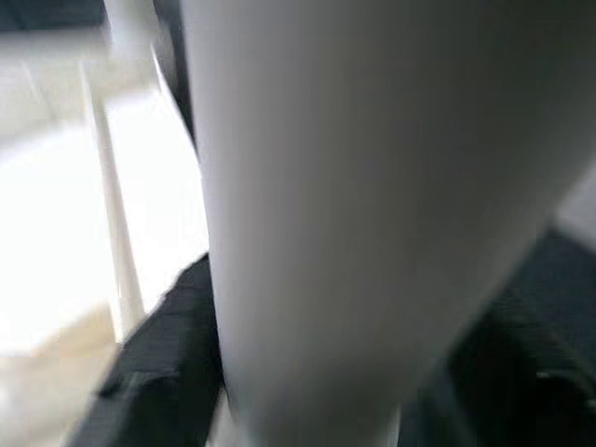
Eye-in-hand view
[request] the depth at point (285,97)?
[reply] 4.0 cm.
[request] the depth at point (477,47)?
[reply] 3.4 cm.
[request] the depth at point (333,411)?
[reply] 6.2 cm.
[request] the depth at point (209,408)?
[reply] 6.8 cm.
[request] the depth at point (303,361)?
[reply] 5.6 cm.
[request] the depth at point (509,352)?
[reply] 6.1 cm.
